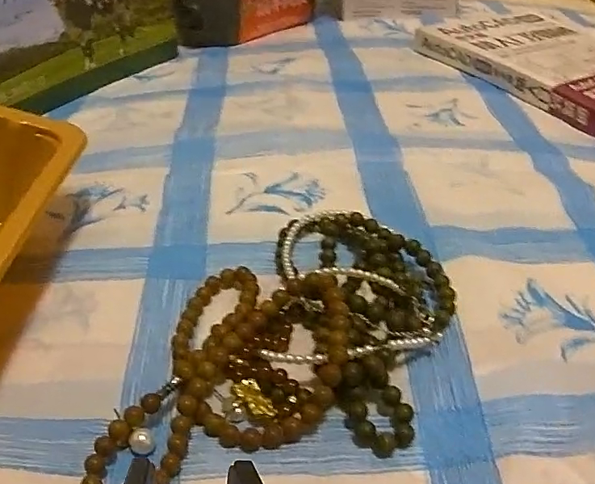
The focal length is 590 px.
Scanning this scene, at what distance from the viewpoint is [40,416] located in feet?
0.708

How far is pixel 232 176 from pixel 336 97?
13.8cm

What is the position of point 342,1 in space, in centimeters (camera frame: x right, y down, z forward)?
(5.7, -26.2, 62.1)

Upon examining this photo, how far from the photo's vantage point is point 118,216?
33.0cm

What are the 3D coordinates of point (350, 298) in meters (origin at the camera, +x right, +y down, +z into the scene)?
(0.022, 0.023, 0.250)

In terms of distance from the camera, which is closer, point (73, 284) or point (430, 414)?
point (430, 414)

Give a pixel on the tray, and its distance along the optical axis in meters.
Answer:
[22,140], 0.310 meters

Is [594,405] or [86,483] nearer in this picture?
[86,483]

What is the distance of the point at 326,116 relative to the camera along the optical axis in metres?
0.427

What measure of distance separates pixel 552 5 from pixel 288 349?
2.445 feet

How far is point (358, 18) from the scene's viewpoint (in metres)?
0.632

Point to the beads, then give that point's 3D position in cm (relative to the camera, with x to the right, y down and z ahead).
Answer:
[296,338], at (0.0, 4.0, 25.2)

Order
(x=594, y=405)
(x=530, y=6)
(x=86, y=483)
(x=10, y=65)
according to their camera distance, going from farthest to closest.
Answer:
(x=530, y=6) > (x=10, y=65) > (x=594, y=405) > (x=86, y=483)

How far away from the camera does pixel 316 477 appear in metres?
0.195

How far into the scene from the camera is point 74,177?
37.1cm

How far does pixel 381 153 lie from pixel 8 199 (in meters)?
0.230

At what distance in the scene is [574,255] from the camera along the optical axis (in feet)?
0.964

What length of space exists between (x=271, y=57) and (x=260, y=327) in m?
0.355

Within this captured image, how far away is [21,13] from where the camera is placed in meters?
0.417
